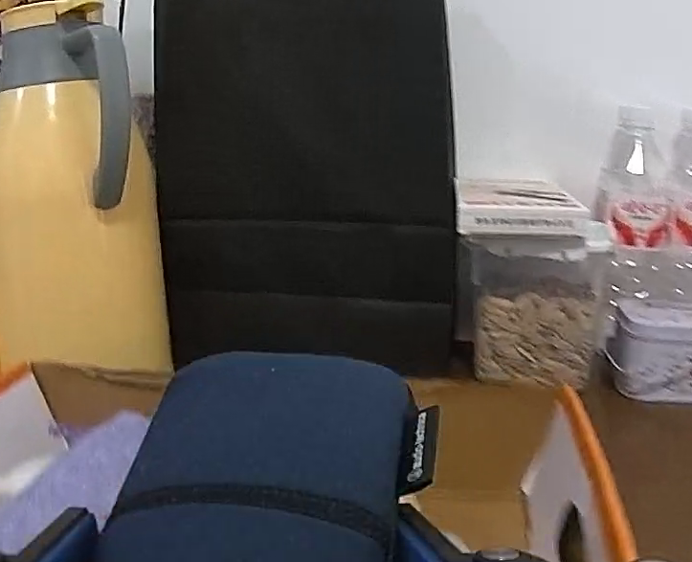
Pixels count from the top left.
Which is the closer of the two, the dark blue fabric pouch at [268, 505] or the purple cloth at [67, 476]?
The dark blue fabric pouch, it seems.
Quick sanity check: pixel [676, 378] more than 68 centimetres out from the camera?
Nope
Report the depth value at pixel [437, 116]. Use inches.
Estimated at 20.6 inches.
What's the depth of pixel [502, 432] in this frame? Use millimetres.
It's 377 millimetres away.
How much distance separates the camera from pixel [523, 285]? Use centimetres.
Around 53.4 centimetres.
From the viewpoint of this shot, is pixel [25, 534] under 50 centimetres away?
Yep
